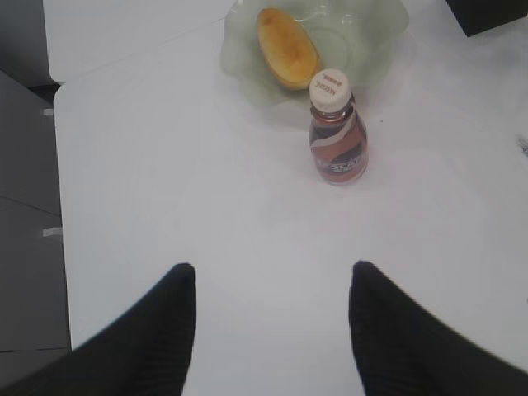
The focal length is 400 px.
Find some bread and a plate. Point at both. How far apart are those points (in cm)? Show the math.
Bread: at (290, 54), depth ≈ 46.2 cm
Plate: at (352, 33), depth ≈ 52.1 cm
Offset in the image plane ≈ 9.4 cm
Depth offset = 52.1 - 46.2 = 5.9 cm
Distance = sqrt(offset in the image plane^2 + depth offset^2) = sqrt(9.4^2 + 5.9^2) = 11.1 cm
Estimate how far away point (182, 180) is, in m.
0.514
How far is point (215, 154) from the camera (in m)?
0.515
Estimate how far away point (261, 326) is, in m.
0.432
